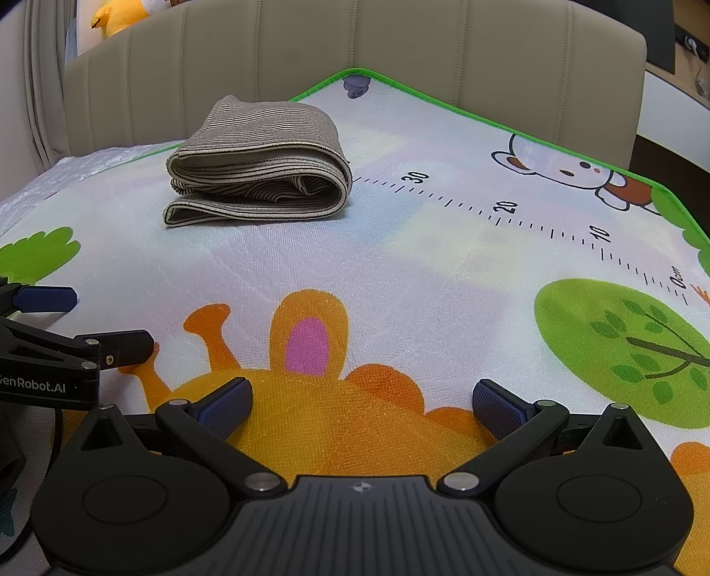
(1) In terms of distance to the camera, which is greater: the printed ruler scale at <507, 208> or the point at <560, 104>?
Solution: The point at <560, 104>
(2) How far would I have to move to get from the printed ruler scale at <507, 208> to the point at <564, 105> in a straight line?
Solution: 371 millimeters
(3) How far does the mat at <426, 249> lie from the point of view of this shot?
Solution: 228 millimeters
